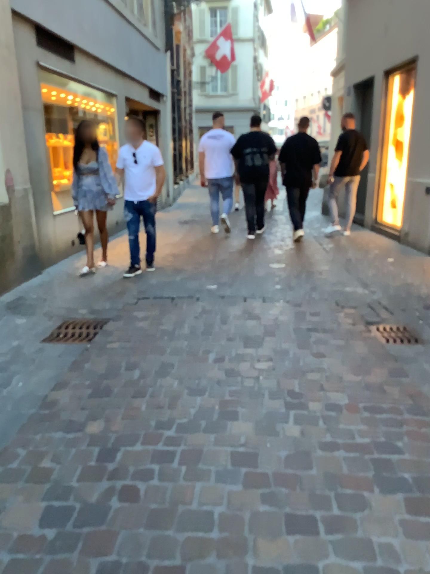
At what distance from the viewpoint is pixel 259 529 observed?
1585 millimetres

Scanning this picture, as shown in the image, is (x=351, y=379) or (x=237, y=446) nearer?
(x=237, y=446)

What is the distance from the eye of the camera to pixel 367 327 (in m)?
3.52

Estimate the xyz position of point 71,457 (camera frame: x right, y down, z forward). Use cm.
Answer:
(-61, 76, 201)

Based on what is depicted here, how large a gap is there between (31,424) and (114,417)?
0.41 m

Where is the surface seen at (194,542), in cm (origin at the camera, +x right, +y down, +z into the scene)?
(-6, 86, 154)

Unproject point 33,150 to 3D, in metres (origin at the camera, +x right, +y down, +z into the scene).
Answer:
(-1.86, -1.34, 4.84)

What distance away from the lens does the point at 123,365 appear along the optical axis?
115 inches

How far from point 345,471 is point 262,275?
318 cm

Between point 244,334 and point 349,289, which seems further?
point 349,289

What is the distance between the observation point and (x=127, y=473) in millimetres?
1883

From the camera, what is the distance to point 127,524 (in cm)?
162

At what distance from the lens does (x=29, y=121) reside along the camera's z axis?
188 inches

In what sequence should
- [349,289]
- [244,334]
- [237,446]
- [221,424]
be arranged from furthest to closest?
[349,289] → [244,334] → [221,424] → [237,446]

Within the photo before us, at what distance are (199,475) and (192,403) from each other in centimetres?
57

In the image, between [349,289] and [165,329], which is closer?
[165,329]

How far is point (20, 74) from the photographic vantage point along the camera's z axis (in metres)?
4.55

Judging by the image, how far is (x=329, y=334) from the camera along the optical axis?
3.38 m

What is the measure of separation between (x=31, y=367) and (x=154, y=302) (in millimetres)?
1382

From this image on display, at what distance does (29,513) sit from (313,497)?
103 cm

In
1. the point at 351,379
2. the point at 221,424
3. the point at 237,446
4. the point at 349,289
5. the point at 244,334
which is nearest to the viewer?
the point at 237,446

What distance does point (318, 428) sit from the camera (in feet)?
7.13

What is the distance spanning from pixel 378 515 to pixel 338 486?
181 mm
